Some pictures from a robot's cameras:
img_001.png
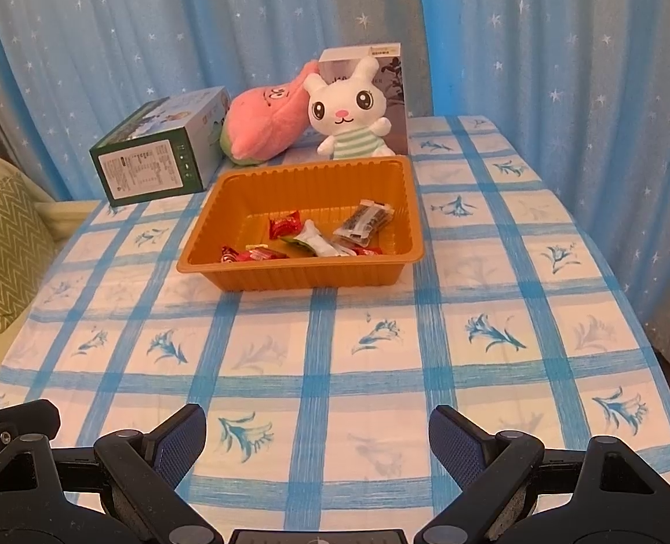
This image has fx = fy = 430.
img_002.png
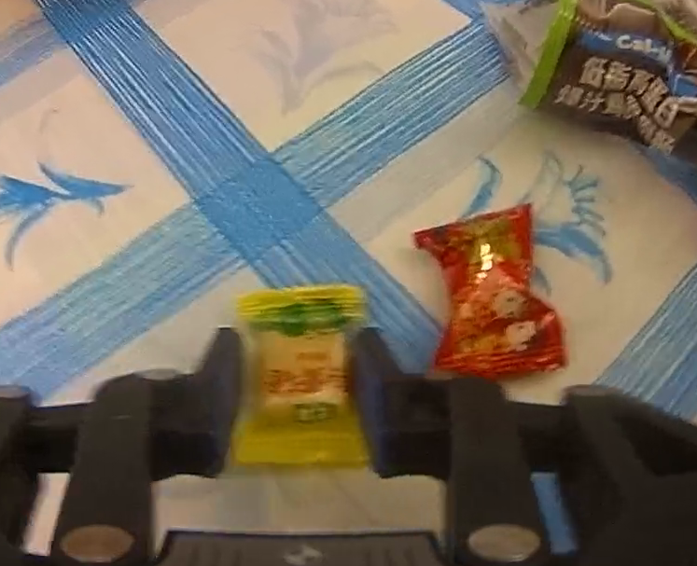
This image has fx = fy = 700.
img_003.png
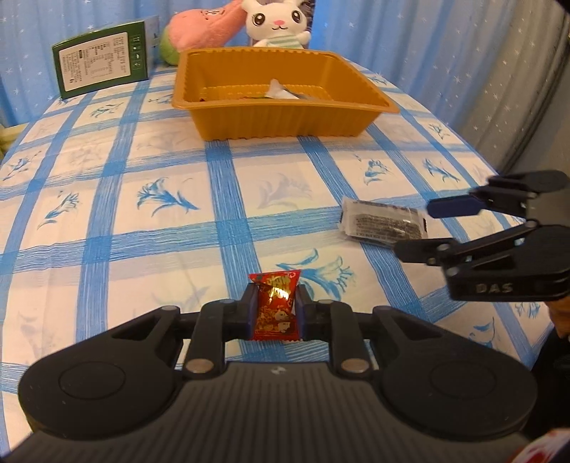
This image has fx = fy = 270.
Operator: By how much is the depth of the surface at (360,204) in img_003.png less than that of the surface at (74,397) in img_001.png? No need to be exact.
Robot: 191 mm.
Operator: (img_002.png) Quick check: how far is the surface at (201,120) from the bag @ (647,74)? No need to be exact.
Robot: 135 mm.
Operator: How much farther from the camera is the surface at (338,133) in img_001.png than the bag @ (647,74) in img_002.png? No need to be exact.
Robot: 478 mm.
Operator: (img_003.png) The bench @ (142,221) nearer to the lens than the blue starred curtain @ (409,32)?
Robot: Yes.
